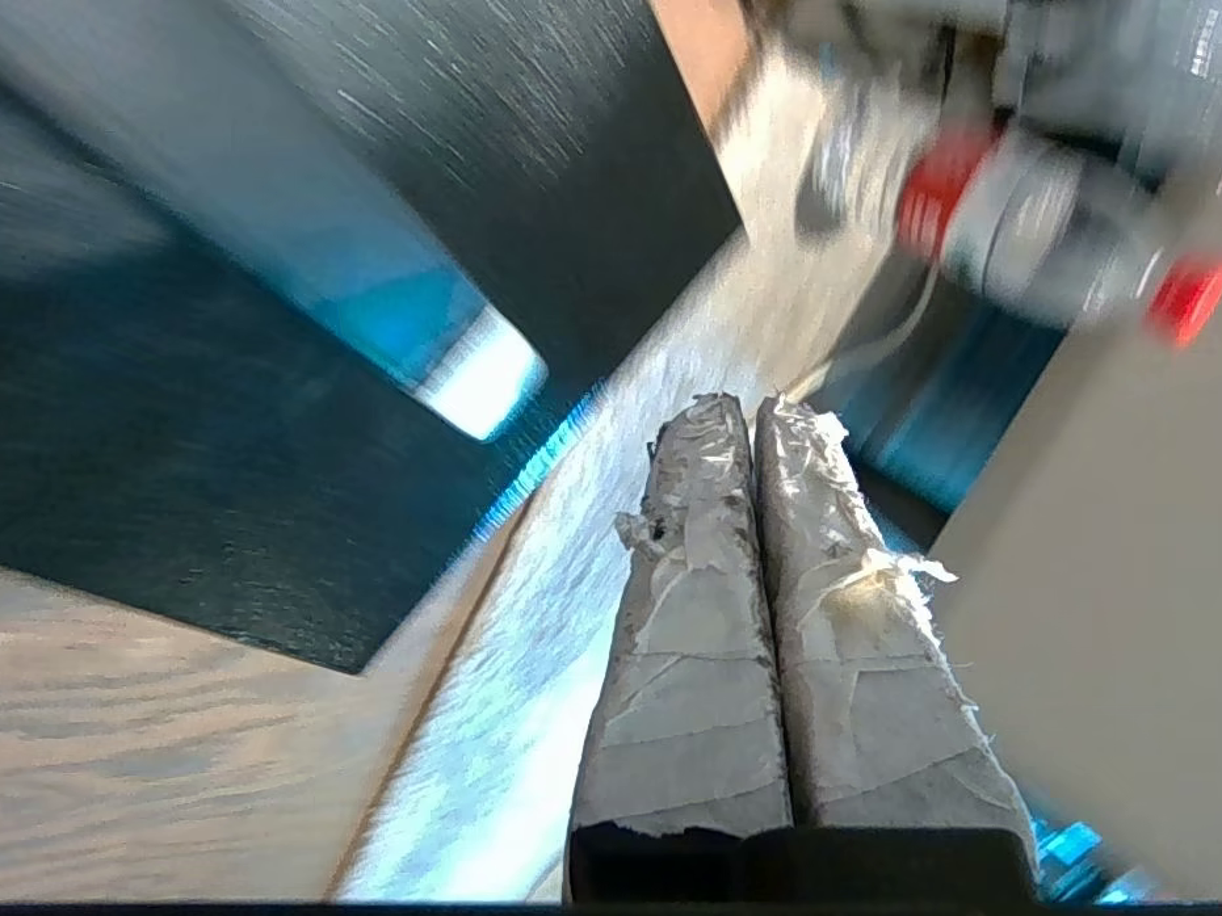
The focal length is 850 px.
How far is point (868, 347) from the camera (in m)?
0.67
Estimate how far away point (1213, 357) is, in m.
0.45
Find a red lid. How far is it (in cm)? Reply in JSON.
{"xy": [1181, 286], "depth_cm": 35.9}
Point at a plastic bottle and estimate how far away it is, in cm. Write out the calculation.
Pixel: (1042, 227)
Endpoints: (828, 128), (1213, 308)
Size in pixels = sqrt((1213 - 828)^2 + (308 - 128)^2) = 425 px
Real size ≈ 20.3 cm
Depth = focal length * real size / size in pixels = 850 * 20.3 / 425 = 40.6 cm
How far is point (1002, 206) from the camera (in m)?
0.39
